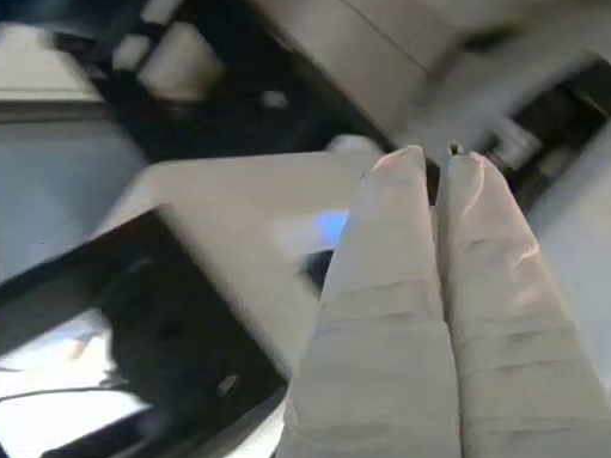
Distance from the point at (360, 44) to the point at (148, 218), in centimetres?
100.7 cm.
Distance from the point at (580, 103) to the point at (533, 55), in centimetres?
8.3 cm.
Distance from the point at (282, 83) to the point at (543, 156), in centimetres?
53.4 cm.
